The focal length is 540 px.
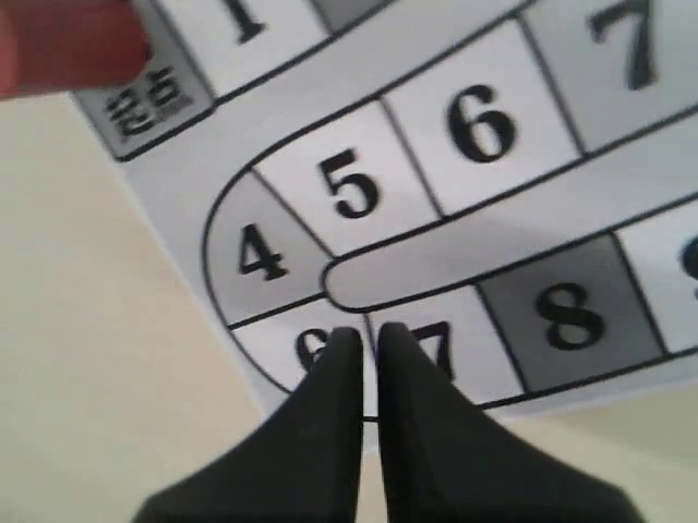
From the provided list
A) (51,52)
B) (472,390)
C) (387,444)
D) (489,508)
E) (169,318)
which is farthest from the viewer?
(169,318)

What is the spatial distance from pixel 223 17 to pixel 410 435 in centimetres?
15.0

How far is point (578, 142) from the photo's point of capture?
160 mm

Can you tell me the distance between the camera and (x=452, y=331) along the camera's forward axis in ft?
0.636

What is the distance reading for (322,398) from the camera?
0.084m

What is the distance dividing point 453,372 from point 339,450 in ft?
0.454

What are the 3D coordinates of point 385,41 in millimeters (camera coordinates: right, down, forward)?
(11, -60, 164)

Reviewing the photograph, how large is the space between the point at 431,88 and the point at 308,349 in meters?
0.110

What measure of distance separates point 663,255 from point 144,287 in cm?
19.0

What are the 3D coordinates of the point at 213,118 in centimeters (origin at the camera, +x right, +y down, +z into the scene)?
(-4.7, -4.3, 18.9)

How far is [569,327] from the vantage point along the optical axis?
182mm

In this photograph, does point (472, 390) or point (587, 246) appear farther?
point (472, 390)

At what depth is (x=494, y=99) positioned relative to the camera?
162 mm

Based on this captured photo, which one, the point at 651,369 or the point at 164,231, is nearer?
the point at 651,369

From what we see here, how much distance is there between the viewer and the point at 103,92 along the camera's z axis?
19.7 cm

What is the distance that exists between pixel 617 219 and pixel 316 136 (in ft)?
0.323

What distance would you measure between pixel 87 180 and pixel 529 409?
0.618ft

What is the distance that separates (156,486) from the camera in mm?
266

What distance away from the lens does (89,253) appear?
0.225m

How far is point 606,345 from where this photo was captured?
0.180 meters

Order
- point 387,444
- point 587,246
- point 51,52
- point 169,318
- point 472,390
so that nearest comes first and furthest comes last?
point 387,444
point 51,52
point 587,246
point 472,390
point 169,318

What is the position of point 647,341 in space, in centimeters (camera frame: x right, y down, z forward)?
(9.7, 3.3, 17.6)

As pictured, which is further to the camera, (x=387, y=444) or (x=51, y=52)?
(x=51, y=52)
